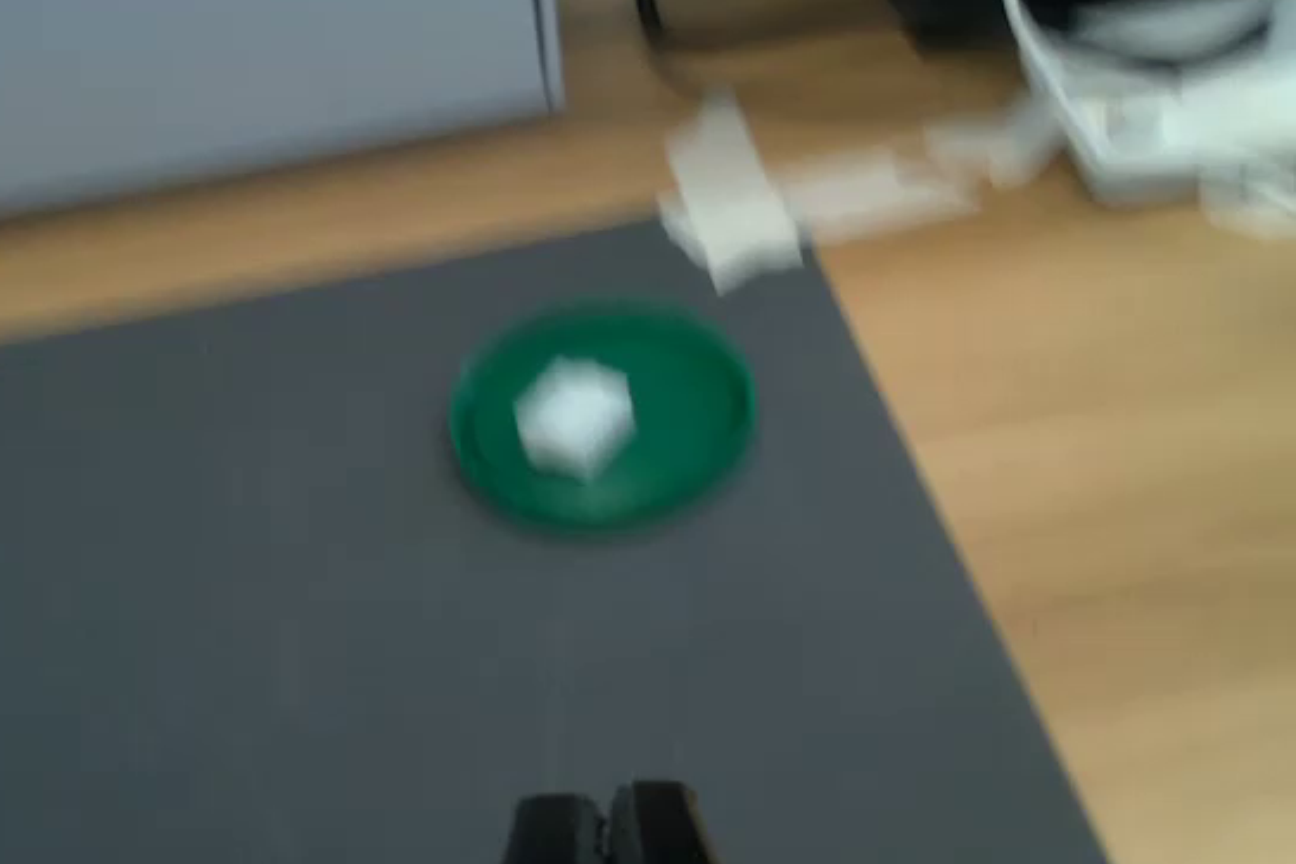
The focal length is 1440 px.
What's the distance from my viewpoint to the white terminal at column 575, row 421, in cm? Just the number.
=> 42.3
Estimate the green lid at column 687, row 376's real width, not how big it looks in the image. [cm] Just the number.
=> 9.1
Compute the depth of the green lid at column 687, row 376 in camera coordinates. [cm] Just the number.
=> 44.5
